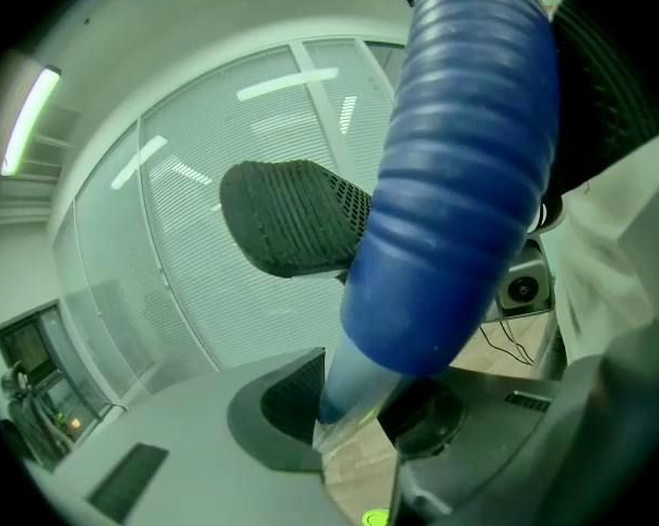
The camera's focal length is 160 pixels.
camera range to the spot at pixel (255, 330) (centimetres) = 92.3
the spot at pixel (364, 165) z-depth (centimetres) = 81.3
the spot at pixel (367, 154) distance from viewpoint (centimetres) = 80.3
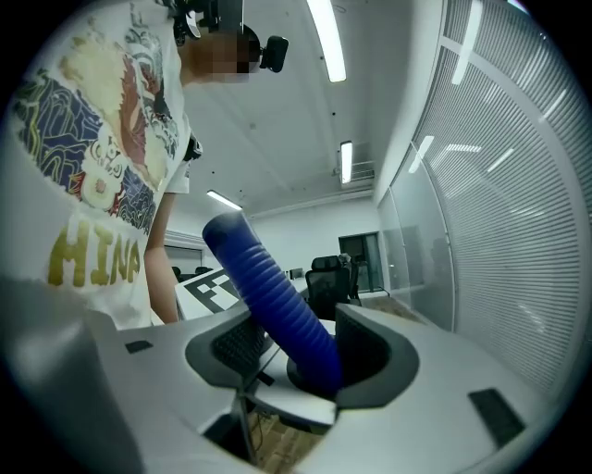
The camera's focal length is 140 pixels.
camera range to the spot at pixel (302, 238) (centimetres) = 440.8
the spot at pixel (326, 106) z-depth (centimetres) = 193.9
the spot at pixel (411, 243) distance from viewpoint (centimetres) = 195.6
